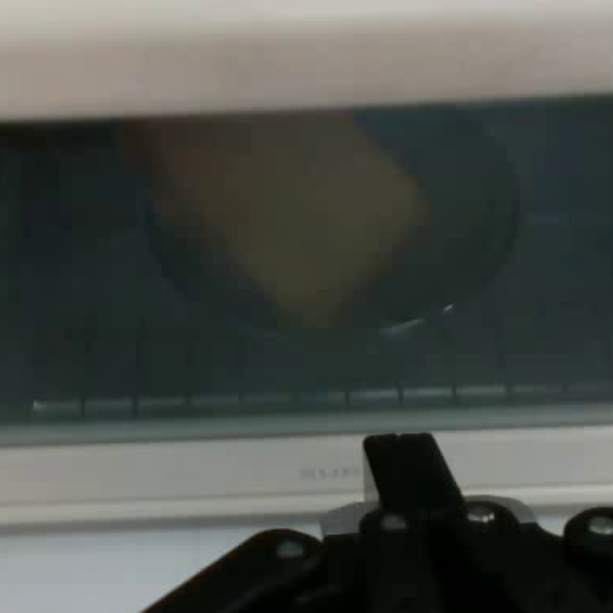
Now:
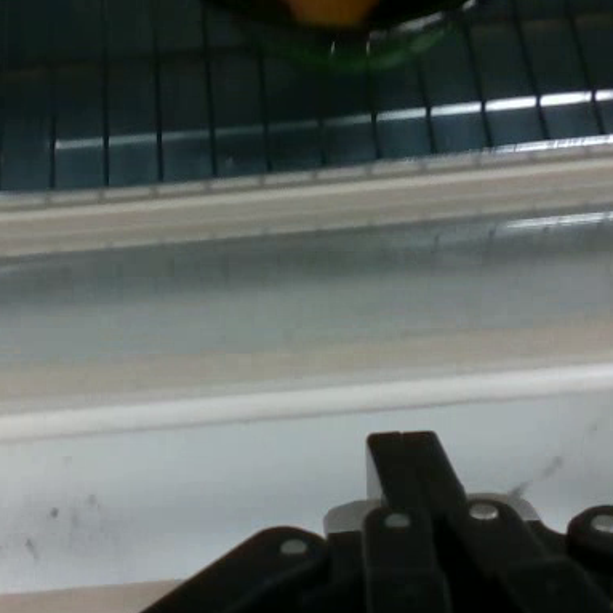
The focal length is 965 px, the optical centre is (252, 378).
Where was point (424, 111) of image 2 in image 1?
[400, 394]
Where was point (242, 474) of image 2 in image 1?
out of view
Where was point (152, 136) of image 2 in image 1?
[131, 404]
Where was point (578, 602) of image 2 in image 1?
on the gripper
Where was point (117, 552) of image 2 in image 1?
out of view
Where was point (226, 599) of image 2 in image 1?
on the gripper
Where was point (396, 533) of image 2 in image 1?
on the gripper
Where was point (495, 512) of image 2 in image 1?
on the gripper
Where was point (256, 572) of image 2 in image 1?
on the gripper
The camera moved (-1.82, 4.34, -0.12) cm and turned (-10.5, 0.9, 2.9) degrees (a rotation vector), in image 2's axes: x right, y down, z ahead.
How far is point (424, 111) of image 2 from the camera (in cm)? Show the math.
Same point in image 1: (400, 394)
Lens distortion: small
Corrected for the turn = (400, 394) rotated by (10.5, -0.9, -2.9) degrees = (383, 209)
Parallax in y = 209 − 111 = 98 px
Pixels from centre = 209 − 378 = -169 px
Depth = (focal length × move down − pixels from centre × move ahead) / parallax = (965 × 4.34 − (-169) × (-0.12)) / 98 = (4188.1 − 20.28) / 98 = 4167.82 / 98 = 42.5 cm
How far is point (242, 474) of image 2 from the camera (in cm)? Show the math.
Same point in image 1: out of view, so can't triangulate
Estimated depth ≈ 41.2 cm
